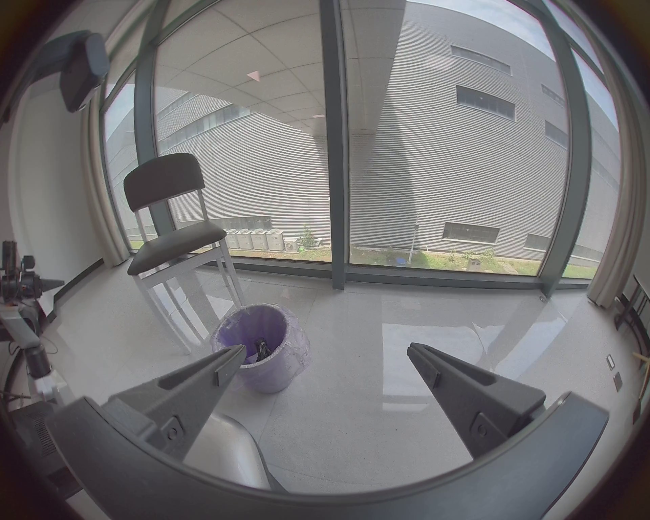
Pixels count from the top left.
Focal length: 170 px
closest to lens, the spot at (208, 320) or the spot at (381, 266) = spot at (208, 320)
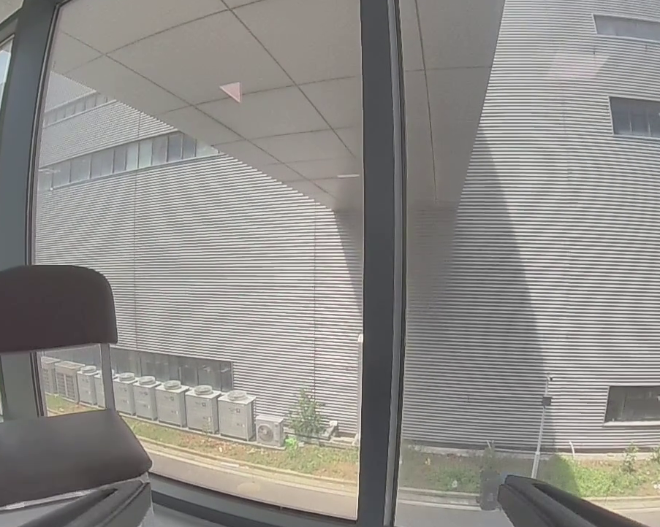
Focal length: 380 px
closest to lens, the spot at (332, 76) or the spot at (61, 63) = spot at (332, 76)
